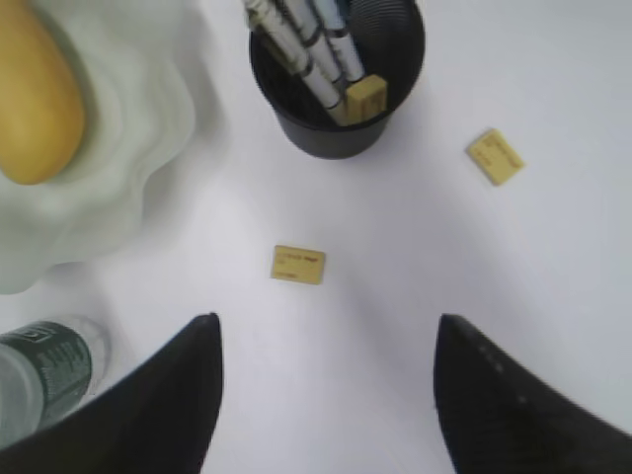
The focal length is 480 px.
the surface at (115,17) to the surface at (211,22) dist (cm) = 6
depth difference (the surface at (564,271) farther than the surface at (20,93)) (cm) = 5
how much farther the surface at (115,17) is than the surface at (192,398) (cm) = 22
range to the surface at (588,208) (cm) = 32
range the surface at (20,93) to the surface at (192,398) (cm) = 25
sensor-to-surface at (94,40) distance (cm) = 32
